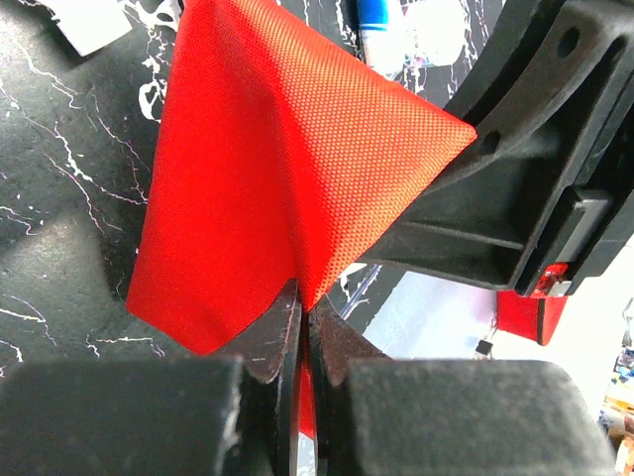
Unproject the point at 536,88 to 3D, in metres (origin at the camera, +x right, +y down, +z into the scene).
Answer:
(0.066, -0.044, 0.111)

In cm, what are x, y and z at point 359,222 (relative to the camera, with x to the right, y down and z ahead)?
(1.5, -0.5, 11.5)

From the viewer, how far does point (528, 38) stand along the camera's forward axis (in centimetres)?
12.6

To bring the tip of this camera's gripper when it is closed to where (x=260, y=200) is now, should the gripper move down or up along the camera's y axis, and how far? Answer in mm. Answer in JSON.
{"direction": "up", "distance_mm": 34}

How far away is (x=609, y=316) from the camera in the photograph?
6.948 ft

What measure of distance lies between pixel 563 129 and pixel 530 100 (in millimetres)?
16

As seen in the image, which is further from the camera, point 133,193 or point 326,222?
point 133,193

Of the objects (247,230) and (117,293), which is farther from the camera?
(117,293)

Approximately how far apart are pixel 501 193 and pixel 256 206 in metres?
0.09

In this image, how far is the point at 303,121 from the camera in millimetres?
121

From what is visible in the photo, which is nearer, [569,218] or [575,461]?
[575,461]

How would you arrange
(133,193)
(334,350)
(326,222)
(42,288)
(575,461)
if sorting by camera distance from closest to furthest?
(575,461) → (334,350) → (326,222) → (42,288) → (133,193)

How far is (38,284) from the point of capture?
21.0cm

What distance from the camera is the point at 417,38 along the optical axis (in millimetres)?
353

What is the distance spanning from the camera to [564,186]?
0.404 ft

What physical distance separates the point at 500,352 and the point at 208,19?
948 mm

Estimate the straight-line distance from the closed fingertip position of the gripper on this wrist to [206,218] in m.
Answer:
0.05

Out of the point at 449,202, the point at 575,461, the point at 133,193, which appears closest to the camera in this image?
the point at 575,461

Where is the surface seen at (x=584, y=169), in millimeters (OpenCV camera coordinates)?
(86, -22, 119)

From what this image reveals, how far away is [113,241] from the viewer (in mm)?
234

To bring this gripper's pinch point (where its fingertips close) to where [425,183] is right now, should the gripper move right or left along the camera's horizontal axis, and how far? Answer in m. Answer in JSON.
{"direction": "right", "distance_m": 0.037}

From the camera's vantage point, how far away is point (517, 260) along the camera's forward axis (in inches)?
5.75

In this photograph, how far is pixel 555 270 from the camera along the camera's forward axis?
0.470 ft

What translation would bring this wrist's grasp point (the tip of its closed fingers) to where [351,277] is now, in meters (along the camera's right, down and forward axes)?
(0.047, 0.020, 0.274)

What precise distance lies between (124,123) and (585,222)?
230 mm
